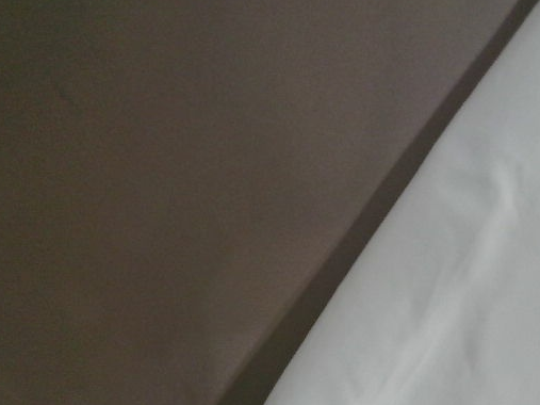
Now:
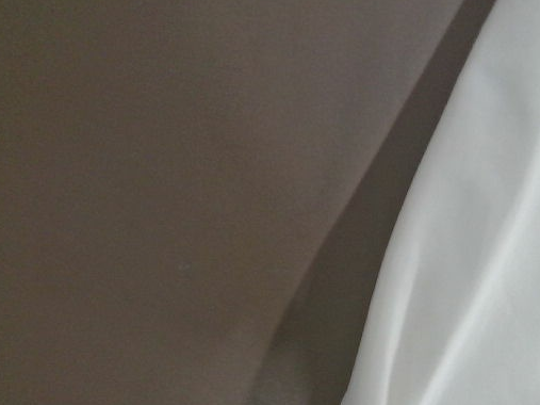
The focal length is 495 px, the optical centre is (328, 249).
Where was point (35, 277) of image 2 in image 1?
out of view
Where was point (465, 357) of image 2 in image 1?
out of view
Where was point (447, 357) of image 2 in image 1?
out of view
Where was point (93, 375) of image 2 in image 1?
out of view
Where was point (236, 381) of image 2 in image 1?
out of view
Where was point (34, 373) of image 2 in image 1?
out of view
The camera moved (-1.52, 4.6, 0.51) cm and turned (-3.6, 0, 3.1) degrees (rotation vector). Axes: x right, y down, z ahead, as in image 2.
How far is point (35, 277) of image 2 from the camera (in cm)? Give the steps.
In image 1: out of view, so can't triangulate
Depth ≈ 15.8 cm
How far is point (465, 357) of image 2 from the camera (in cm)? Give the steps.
In image 1: out of view, so can't triangulate
Depth ≈ 18.0 cm
